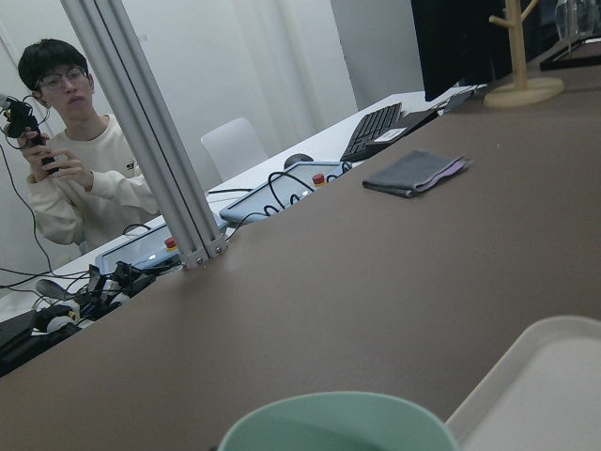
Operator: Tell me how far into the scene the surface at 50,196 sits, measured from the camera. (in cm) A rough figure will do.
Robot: Looks like 131 centimetres.
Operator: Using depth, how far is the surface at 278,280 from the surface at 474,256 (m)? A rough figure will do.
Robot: I'd say 0.23 metres.
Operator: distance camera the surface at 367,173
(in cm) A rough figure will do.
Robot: Estimated at 78 centimetres.
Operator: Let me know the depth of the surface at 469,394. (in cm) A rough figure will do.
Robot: About 31 centimetres from the camera.
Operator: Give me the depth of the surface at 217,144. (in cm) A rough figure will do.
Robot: That's 225 centimetres.
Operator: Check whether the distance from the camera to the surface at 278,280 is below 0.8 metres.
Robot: Yes.
